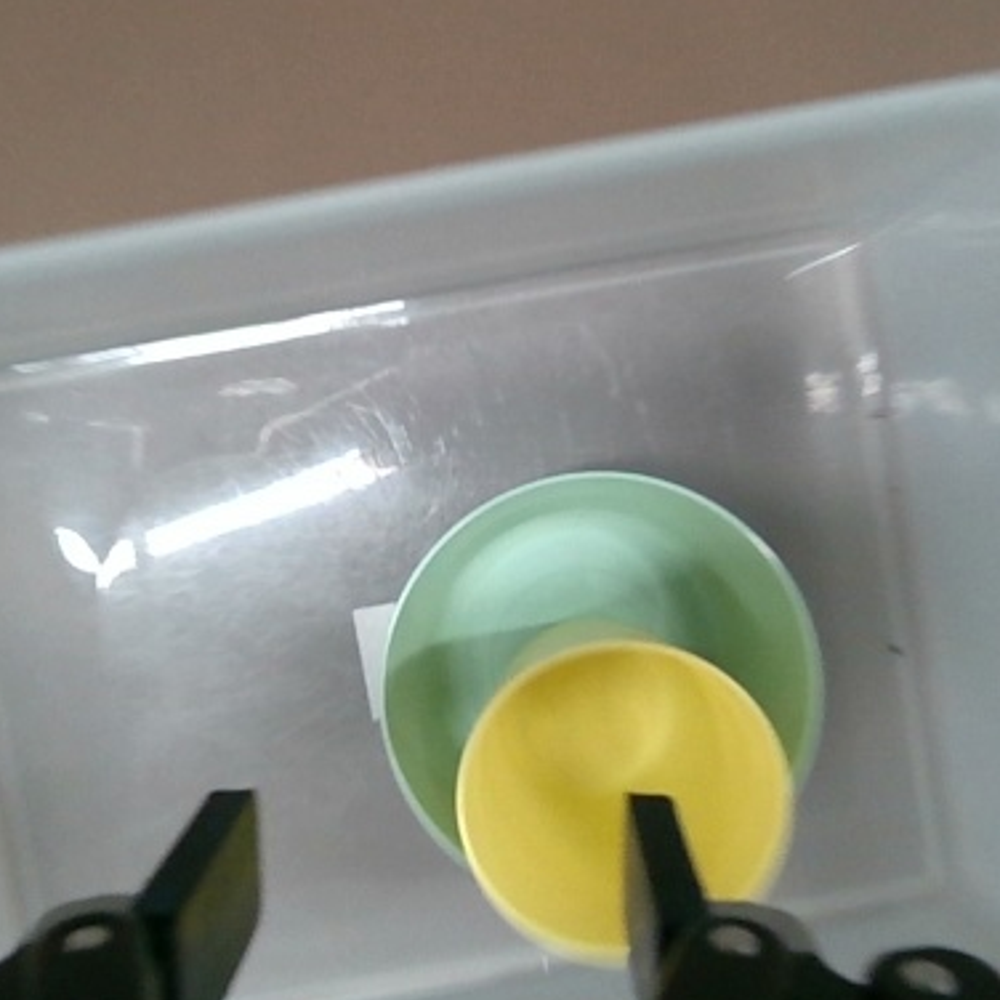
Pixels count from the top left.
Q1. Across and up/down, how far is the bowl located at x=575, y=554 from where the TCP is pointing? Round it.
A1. right: 3 cm, up: 3 cm

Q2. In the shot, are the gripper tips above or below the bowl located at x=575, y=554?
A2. below

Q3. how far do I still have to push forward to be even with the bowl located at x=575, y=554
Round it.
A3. 16 cm

